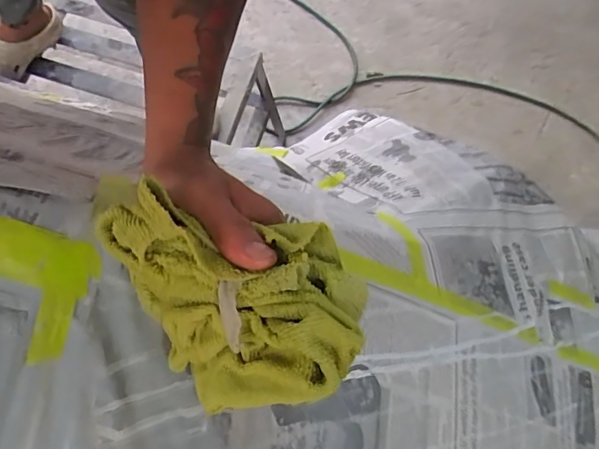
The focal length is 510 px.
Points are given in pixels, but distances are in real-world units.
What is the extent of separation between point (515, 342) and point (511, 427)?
8.3cm

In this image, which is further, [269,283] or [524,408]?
[524,408]

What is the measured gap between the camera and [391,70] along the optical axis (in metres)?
1.772

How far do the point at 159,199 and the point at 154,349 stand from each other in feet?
0.409

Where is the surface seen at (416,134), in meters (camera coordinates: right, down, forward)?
(0.158, -0.121, 0.687)

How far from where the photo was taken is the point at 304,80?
1.799m

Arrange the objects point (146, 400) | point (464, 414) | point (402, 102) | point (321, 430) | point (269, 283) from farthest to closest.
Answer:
point (402, 102) > point (464, 414) > point (321, 430) > point (146, 400) > point (269, 283)

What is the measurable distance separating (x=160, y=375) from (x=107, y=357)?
35mm

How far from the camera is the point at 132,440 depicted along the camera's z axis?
296 mm

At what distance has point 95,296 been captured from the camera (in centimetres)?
30.7

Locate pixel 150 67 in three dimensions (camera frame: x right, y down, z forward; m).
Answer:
(-0.097, -0.102, 0.328)

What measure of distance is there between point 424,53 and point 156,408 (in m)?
1.851

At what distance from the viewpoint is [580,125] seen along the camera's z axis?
1.847 m

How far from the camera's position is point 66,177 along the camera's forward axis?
1.106 ft

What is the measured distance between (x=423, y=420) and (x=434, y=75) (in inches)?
65.37

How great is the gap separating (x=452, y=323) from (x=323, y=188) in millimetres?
239

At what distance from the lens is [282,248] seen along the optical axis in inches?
10.25

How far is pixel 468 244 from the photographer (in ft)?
1.705

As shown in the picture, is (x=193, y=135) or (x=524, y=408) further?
(x=524, y=408)

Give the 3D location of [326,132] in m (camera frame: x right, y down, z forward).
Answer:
(0.040, -0.137, 0.756)

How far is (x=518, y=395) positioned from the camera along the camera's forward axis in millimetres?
491

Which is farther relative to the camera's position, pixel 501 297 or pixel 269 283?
pixel 501 297

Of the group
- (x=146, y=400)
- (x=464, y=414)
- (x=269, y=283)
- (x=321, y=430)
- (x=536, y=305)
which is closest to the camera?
(x=269, y=283)
